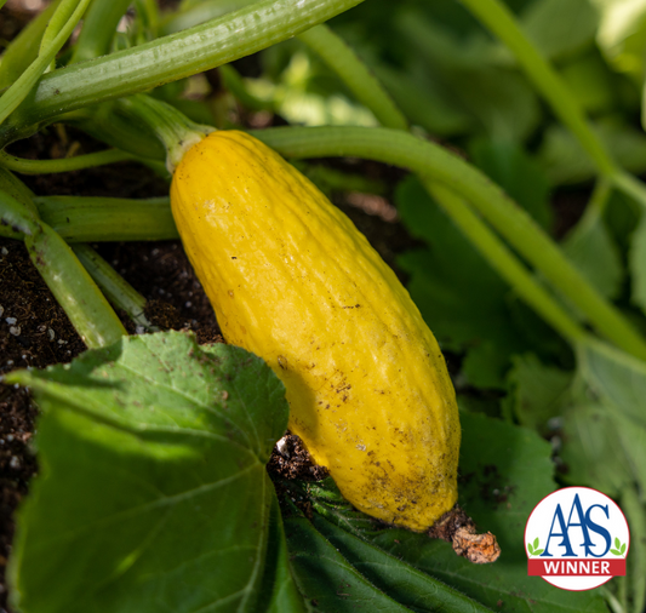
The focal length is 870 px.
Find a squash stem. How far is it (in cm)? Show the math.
Position in the image: (166, 125)
Edge pixels: (123, 98), (192, 145)
Apparent size = √((192 - 123)² + (145 - 98)²) = 83 px
Physical size ≈ 3.3 cm
Distance = focal length × physical size / apparent size = 870 × 3.3 / 83 = 34.6 cm
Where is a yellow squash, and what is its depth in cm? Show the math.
Position in the image: (324, 327)
Edge pixels: (200, 142), (444, 513)
Apparent size = √((444 - 200)² + (513 - 142)²) = 444 px
Physical size ≈ 16.4 cm
Distance = focal length × physical size / apparent size = 870 × 16.4 / 444 = 32.1 cm
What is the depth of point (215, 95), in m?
0.443
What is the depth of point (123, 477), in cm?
27.0
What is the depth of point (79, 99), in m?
0.315
